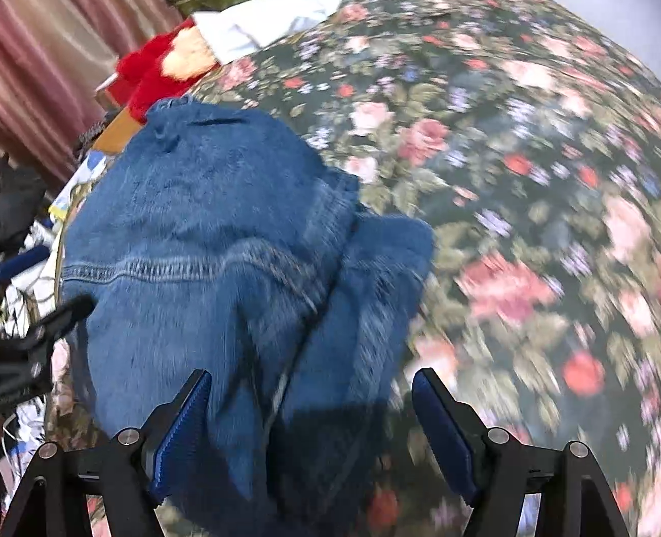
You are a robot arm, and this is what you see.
which of point 554,226 and point 91,321 does the camera see from farther away
Tell me briefly.
Point 554,226 lies farther out.
I'd like the distance from the camera to point 374,182. Tell me briefly.
The camera is 0.274 m from point 374,182.
camera to point 173,194 distance pls
Tell me briefly.
Looks like 0.178 m.
Looking at this photo, is point 272,378 or point 380,117 farther from where the picture was taken? Tell me briefly.
point 380,117
More than 0.07 m between the camera and point 425,457? Yes or no?
Yes
In the actual world, point 554,226 is how far from point 380,117? Tell me briefly.
It comes to 0.201 m.
